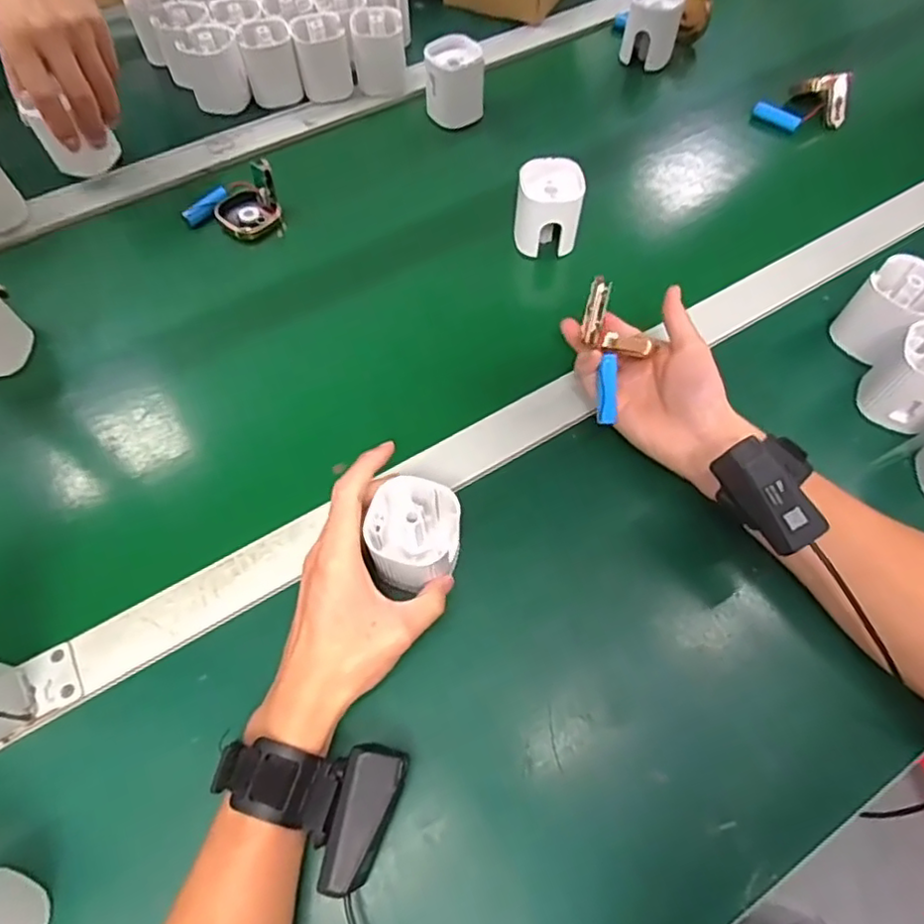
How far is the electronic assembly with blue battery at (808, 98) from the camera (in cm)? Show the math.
Endpoints: (752, 109), (847, 102)
Real size ≈ 10.3 cm
Size in pixels = √((847 − 752)² + (109 − 102)²) = 95 px
Focal length ≈ 610 px
Distance = focal length × real size / size in pixels = 610 × 10.3 / 95 = 66.1 cm
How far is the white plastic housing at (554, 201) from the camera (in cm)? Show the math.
Endpoints: (546, 157), (536, 258)
Real size ≈ 9.1 cm
Size in pixels = √((546 − 536)² + (258 − 157)²) = 101 px
Distance = focal length × real size / size in pixels = 610 × 9.1 / 101 = 55.0 cm
